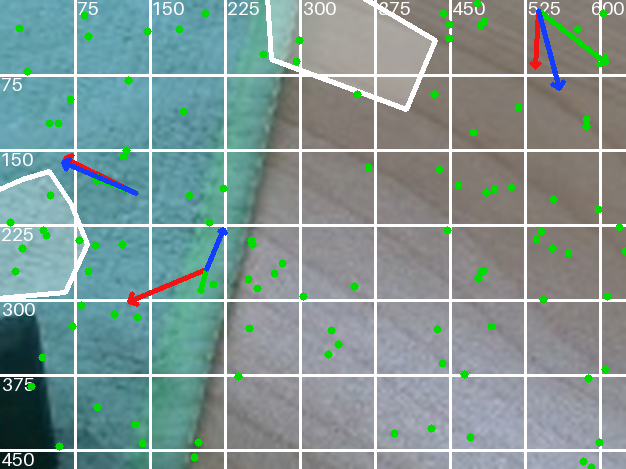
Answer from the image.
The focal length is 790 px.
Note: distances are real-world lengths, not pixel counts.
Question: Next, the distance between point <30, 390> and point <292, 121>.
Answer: 58mm

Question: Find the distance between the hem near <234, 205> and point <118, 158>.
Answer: 19mm

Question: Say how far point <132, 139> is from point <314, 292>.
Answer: 36mm

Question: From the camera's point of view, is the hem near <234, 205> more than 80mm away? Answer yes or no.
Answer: yes

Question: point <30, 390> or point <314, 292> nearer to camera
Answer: point <30, 390>

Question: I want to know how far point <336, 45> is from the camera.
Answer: 127mm

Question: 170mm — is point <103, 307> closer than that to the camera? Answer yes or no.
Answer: yes

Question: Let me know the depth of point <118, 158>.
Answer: 118mm

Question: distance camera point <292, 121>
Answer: 121mm

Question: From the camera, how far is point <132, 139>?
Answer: 120mm

